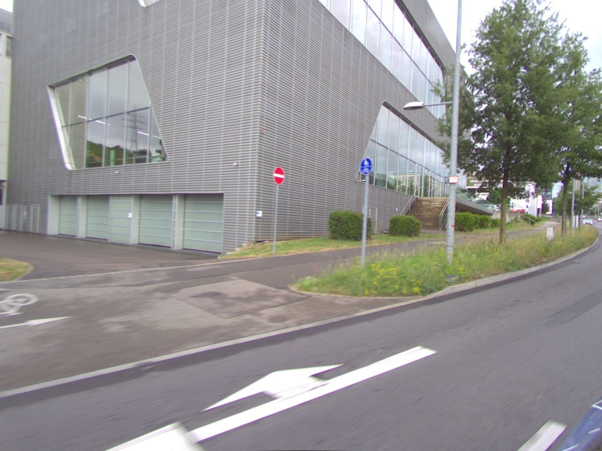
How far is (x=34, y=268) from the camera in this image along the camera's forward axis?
9.30 m

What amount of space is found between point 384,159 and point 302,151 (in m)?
13.2

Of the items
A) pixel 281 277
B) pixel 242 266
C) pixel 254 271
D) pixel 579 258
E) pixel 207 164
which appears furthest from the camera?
pixel 207 164

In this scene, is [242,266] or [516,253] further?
[516,253]

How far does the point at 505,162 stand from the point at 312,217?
10.1 meters

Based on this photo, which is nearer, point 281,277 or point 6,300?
point 6,300

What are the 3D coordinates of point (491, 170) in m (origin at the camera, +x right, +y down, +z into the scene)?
(8.45, -2.34, 16.51)

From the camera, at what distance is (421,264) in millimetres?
9827

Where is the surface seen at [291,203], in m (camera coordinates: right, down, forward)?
(-0.50, -1.08, 19.29)

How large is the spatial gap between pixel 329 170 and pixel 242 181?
21.9 feet

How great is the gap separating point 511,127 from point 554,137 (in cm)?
165

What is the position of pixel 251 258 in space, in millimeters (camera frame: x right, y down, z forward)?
(-1521, 964, 11412)

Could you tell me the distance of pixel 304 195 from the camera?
20.2m

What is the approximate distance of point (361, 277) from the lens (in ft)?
25.7

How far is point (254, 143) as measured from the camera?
55.9 feet

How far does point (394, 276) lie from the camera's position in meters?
8.53

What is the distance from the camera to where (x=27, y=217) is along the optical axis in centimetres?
3104

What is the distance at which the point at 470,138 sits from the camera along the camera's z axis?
16.0 meters

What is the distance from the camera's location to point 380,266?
29.1 feet

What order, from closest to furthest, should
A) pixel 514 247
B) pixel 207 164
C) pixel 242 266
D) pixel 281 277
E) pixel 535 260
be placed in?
1. pixel 281 277
2. pixel 242 266
3. pixel 535 260
4. pixel 514 247
5. pixel 207 164

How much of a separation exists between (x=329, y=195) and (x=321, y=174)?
147 centimetres

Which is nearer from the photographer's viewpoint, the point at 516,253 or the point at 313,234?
the point at 516,253

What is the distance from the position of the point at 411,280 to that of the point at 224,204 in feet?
38.4
